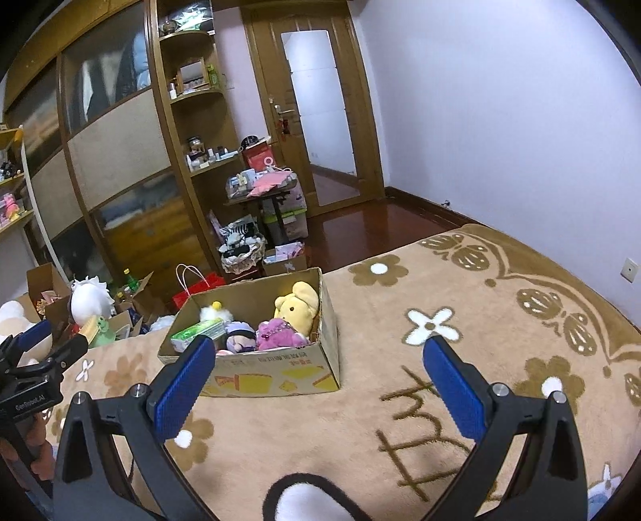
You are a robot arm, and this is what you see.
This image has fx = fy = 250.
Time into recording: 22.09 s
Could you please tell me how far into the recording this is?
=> It is 22.09 s into the recording.
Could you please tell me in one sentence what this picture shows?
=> A black gripper with blue pads reaches over a tan flowered blanket toward an open cardboard box of soft toys in a bedroom.
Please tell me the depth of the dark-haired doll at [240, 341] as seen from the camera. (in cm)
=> 35.0
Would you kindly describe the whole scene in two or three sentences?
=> The view is of a room with a tan flowered blanket in the foreground and an open box of colourful plush toys on it. Behind it are a wooden wardrobe with sliding panels, shelves holding small items, and a wooden door with a tall glass panel. A plain pale wall fills the right side, and the two blue-padded jaws of a gripper show at the bottom.
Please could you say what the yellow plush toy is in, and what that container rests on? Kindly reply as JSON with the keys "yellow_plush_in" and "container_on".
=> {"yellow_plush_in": "open cardboard box", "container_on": "tan flowered blanket"}
